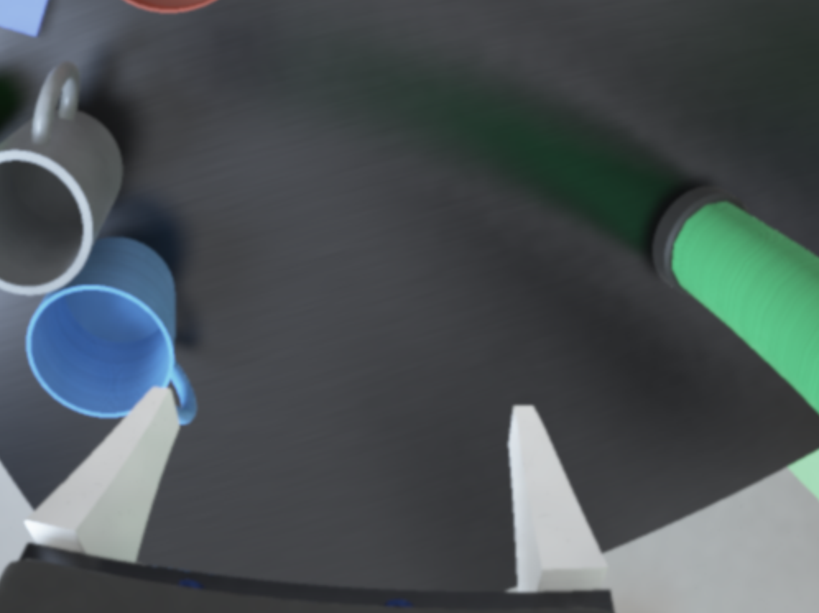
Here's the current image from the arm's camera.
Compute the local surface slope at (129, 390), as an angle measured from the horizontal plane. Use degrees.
87
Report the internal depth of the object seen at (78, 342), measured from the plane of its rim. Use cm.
7.6
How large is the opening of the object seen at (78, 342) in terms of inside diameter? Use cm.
8.3
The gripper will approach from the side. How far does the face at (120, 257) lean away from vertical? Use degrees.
4
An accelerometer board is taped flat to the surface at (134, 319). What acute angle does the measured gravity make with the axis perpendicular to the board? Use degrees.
0
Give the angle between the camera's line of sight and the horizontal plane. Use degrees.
59
